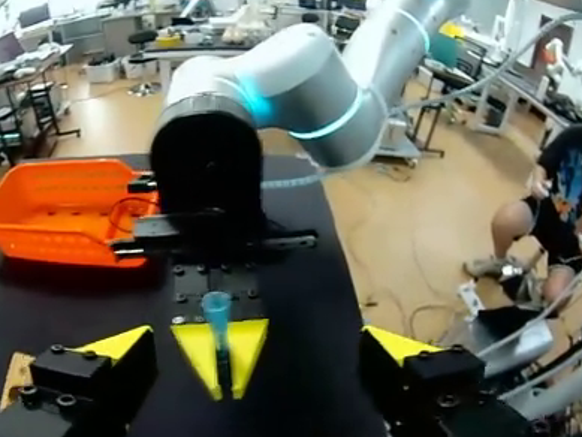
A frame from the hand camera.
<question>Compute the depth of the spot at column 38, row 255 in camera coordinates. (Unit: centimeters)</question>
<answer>35.9 centimeters</answer>
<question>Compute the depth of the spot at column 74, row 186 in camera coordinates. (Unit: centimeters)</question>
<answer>43.5 centimeters</answer>
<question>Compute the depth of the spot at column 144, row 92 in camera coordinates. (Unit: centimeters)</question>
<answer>268.4 centimeters</answer>
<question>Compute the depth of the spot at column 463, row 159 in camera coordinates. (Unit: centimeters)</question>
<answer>249.6 centimeters</answer>
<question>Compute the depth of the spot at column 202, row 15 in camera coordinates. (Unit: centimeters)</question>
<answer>190.3 centimeters</answer>
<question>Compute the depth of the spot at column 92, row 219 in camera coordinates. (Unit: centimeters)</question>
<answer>45.1 centimeters</answer>
